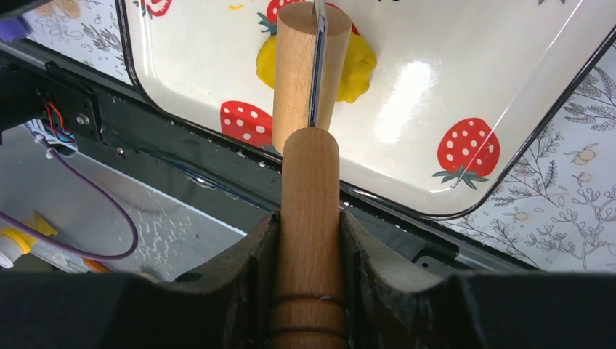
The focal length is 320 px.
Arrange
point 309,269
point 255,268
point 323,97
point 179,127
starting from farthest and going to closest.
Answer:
point 179,127, point 323,97, point 309,269, point 255,268

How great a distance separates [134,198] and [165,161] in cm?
12.1

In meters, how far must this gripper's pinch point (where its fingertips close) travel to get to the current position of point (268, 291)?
0.042

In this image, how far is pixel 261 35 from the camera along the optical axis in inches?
10.19

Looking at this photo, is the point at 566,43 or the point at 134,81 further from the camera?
the point at 134,81

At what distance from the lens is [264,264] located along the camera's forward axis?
105 mm

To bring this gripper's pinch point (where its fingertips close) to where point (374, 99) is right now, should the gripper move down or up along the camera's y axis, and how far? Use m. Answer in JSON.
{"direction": "up", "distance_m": 0.083}

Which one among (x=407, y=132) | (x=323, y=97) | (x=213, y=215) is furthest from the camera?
(x=213, y=215)

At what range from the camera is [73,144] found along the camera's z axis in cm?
44.0

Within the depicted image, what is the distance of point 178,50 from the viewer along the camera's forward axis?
293 mm

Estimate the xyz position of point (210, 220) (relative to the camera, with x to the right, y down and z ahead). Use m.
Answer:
(-0.136, 0.057, 0.425)

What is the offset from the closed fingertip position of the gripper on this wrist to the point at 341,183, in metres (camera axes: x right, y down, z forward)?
(0.031, -0.013, 0.170)

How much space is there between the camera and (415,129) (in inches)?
10.26

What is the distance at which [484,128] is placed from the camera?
0.241m

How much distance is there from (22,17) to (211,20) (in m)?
0.244

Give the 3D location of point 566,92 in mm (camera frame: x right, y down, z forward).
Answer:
(173, -58, 210)

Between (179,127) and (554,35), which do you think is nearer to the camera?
(554,35)

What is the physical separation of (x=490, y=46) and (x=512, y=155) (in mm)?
88

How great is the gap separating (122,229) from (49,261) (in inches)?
14.59

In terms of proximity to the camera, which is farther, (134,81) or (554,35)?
(134,81)

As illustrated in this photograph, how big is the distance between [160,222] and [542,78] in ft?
1.592

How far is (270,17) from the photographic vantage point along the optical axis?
248mm

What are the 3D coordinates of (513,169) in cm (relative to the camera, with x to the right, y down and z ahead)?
(16.4, -0.7, 25.3)

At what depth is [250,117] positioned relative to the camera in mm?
309

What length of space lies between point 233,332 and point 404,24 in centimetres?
22.3

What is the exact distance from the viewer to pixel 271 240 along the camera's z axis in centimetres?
11.9

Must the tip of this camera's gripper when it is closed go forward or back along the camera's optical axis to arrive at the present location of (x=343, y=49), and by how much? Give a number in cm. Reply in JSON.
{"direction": "forward", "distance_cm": 1.9}
